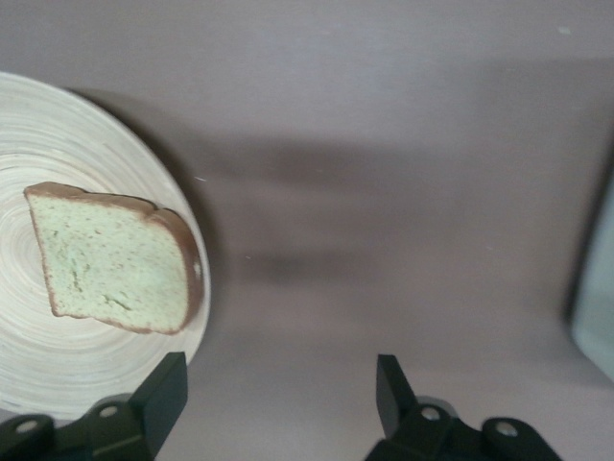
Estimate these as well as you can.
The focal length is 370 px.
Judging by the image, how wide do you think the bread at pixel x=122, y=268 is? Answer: 13.7 cm
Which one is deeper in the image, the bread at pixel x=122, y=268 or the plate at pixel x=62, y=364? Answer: The plate
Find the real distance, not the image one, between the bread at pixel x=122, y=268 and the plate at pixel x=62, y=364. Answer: 14.2 cm
